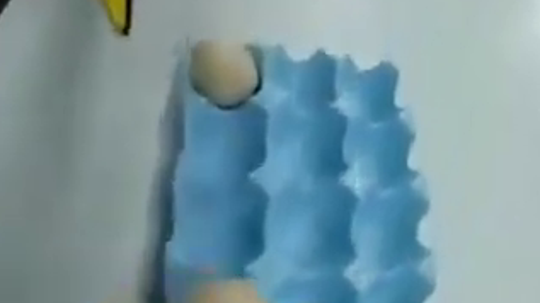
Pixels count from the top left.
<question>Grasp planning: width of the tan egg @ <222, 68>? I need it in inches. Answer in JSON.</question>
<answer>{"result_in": 1.6}</answer>
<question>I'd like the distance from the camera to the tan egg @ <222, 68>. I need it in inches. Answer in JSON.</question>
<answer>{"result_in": 7.7}</answer>
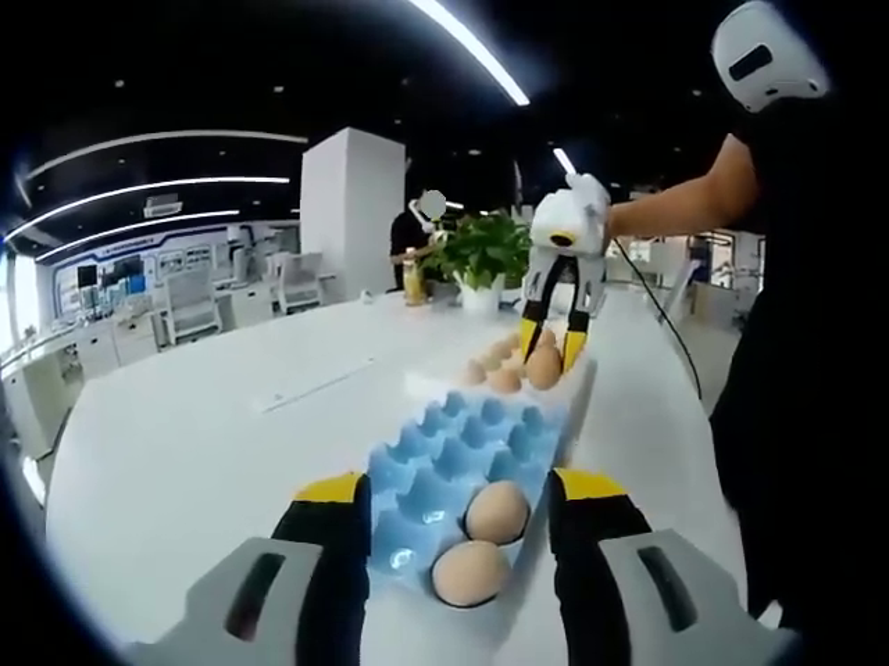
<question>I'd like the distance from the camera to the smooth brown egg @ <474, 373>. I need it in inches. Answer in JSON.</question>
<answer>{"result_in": 15.2}</answer>
